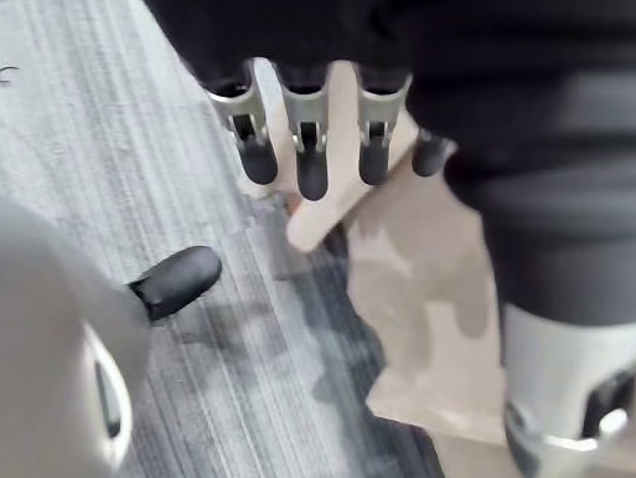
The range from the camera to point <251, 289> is 59.1 cm.
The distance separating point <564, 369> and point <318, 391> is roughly 57.0 cm.
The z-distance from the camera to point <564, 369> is 6.8 cm.
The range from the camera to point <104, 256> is 54.8 cm.
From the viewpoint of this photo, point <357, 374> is 61.3 cm away.
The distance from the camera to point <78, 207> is 54.9 cm.
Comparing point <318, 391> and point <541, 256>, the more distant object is point <318, 391>.
